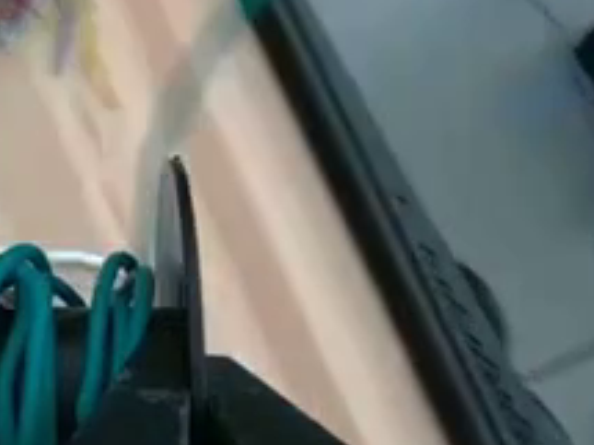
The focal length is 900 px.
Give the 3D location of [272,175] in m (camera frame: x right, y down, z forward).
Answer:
(-0.014, -0.023, 0.440)

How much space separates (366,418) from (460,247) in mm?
1455

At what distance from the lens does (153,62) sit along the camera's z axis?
41.7 centimetres

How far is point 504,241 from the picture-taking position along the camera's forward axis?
195.0 centimetres

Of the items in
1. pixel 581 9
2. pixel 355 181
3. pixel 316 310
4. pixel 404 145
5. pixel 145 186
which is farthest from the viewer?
pixel 581 9

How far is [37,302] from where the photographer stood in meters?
0.107

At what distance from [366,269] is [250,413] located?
0.373m

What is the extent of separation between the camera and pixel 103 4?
411 mm

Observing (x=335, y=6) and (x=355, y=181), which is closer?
(x=355, y=181)

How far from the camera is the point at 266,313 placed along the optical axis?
0.404 m

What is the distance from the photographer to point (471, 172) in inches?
77.61

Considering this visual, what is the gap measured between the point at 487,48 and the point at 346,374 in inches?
74.85

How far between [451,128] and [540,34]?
55.7 cm

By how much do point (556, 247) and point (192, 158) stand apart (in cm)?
175.9

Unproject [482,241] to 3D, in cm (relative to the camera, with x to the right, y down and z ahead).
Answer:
(35.4, 3.9, 190.1)

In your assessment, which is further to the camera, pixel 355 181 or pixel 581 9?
pixel 581 9

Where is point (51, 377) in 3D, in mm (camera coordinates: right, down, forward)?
(-29, 18, 103)

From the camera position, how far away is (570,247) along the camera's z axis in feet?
6.884

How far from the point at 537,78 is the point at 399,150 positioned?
0.614 metres

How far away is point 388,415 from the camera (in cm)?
42.9

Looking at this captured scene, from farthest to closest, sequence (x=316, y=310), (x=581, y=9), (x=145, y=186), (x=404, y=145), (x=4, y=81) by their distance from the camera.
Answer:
(x=581, y=9) → (x=404, y=145) → (x=316, y=310) → (x=145, y=186) → (x=4, y=81)

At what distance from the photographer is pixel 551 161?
2.192 meters
